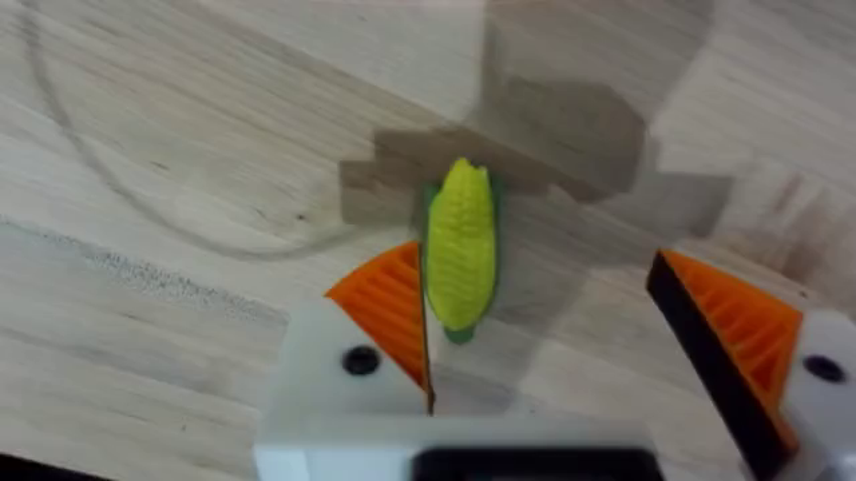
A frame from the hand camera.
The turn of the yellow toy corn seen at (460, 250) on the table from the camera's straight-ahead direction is 4°.
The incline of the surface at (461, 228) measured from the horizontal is 17°.
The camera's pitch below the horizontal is 58°.
